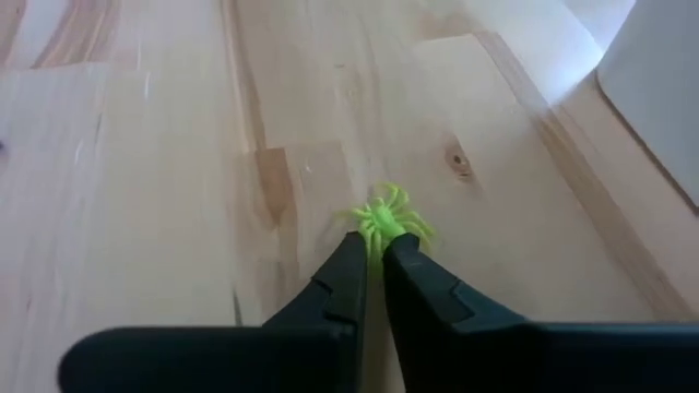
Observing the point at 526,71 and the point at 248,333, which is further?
the point at 526,71

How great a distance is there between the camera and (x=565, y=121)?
14.1 cm

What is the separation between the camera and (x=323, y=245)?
0.370 feet

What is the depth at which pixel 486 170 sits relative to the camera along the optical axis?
0.422ft

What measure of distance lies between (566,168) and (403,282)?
8.9cm

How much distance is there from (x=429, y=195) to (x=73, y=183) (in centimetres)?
12.4

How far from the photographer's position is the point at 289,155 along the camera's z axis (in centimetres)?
13.0

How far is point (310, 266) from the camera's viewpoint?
10.9 centimetres

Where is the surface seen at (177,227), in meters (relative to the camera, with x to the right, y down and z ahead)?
(-0.055, 0.011, 0.115)

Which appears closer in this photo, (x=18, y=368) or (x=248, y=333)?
(x=248, y=333)

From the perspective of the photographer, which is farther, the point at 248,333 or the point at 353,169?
the point at 353,169

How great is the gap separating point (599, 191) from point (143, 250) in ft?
0.510

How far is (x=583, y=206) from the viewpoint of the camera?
0.400 ft

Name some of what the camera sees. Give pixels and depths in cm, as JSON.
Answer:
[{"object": "lime-green spider", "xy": [384, 222], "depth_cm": 11.5}]

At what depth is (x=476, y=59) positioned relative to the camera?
15.8 centimetres

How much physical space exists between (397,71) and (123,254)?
12.4 cm

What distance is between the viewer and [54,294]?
0.338 feet

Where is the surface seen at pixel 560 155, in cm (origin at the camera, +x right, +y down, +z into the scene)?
(8.1, -1.5, 13.3)
